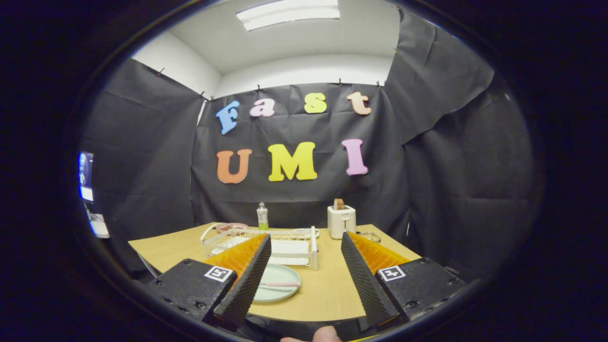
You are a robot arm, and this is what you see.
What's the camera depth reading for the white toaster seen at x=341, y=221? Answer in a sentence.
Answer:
The estimated depth of the white toaster seen at x=341, y=221 from the camera is 66.6 centimetres.
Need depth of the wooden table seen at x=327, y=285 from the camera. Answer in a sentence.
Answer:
From the viewpoint of this photo, the wooden table seen at x=327, y=285 is 27.1 centimetres away.
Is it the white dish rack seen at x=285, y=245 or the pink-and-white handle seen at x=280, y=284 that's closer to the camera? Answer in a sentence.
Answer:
Looking at the white dish rack seen at x=285, y=245 and the pink-and-white handle seen at x=280, y=284, the camera sits closer to the pink-and-white handle.
